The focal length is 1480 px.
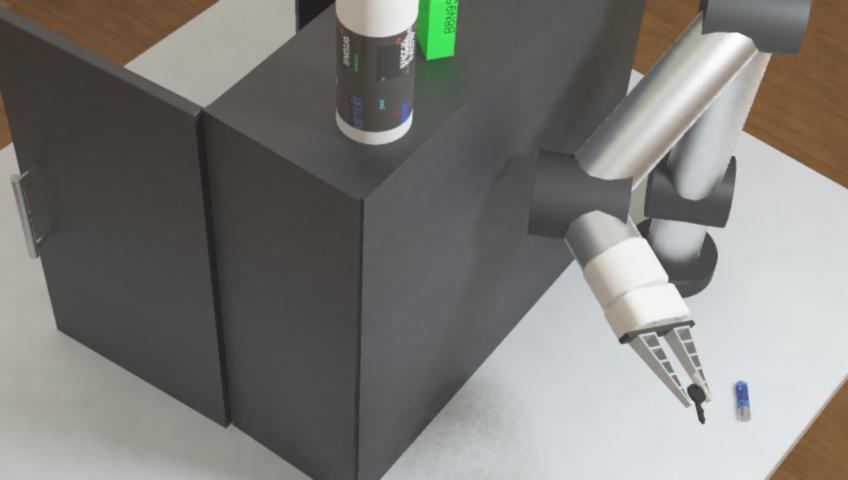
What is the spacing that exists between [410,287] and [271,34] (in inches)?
31.34

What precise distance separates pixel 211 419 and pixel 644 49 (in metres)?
1.765

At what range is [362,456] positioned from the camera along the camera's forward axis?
1.569 meters

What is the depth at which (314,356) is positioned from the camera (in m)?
1.471

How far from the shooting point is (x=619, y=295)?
55.76 inches

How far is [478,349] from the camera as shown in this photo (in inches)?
68.01

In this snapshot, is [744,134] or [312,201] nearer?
[312,201]

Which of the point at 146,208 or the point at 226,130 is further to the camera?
the point at 146,208

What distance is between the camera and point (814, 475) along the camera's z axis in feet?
8.215

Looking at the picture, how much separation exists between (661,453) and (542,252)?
27.1 cm

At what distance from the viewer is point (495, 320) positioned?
172.8cm

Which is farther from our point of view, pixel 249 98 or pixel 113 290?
pixel 113 290

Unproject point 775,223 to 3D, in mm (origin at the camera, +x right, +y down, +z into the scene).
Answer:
(461, -22, 1937)

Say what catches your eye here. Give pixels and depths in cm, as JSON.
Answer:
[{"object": "battery", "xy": [743, 401], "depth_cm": 173.3}]

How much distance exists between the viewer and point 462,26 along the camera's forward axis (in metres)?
1.401

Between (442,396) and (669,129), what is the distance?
1.465 feet

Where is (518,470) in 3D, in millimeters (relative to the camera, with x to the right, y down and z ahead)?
(107, 261, 1675)

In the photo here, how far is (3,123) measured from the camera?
9.690 feet
